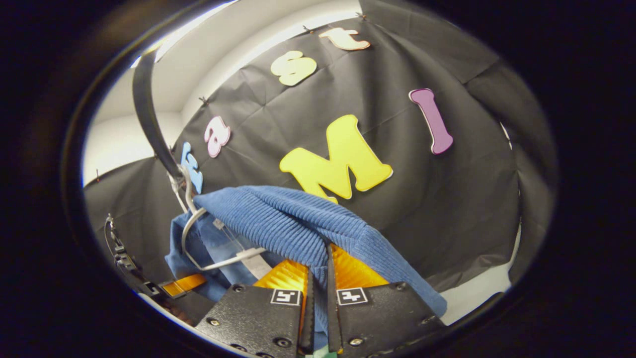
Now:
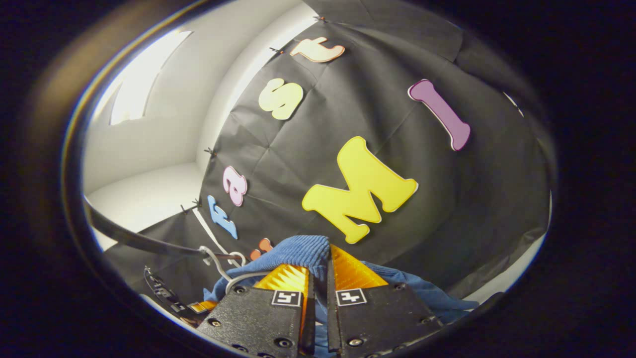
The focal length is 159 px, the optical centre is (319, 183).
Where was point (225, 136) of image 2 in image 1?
[224, 89]
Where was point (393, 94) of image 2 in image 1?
[395, 91]
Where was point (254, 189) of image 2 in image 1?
[235, 142]
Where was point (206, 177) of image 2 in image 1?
[190, 124]
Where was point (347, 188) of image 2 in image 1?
[327, 157]
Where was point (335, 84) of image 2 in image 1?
[347, 69]
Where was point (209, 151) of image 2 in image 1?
[203, 100]
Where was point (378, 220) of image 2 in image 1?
[348, 196]
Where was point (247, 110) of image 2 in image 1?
[257, 70]
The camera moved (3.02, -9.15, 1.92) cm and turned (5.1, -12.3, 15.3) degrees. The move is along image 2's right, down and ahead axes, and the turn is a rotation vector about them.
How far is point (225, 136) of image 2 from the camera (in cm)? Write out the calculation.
Same point in image 1: (224, 89)
Lens distortion: too large to triangulate
Depth by eye ≈ 77.0 cm
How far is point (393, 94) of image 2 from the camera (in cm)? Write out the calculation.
Same point in image 1: (395, 91)
Lens distortion: too large to triangulate
Depth by eye ≈ 43.1 cm
